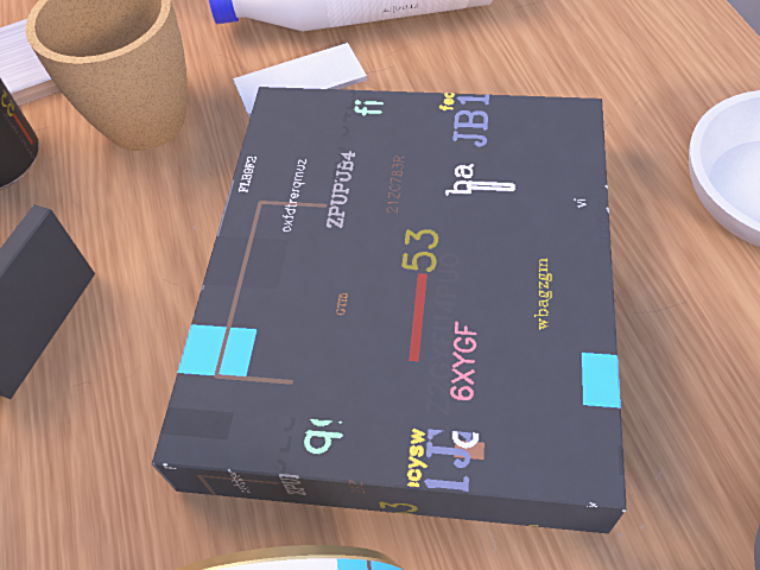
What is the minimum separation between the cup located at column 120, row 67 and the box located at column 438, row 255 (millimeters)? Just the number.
41
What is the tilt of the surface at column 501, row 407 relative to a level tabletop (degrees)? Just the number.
0
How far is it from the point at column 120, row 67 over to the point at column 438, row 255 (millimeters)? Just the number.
177
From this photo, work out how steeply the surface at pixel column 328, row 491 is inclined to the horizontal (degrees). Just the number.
90
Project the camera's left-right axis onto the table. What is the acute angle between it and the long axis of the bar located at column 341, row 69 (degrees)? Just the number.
22
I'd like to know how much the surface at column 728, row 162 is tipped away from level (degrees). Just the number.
0
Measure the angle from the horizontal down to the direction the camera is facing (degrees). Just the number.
57
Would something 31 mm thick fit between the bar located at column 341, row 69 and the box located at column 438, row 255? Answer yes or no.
No.
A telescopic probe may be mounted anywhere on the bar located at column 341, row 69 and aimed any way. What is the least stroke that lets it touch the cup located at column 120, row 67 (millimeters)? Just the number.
30
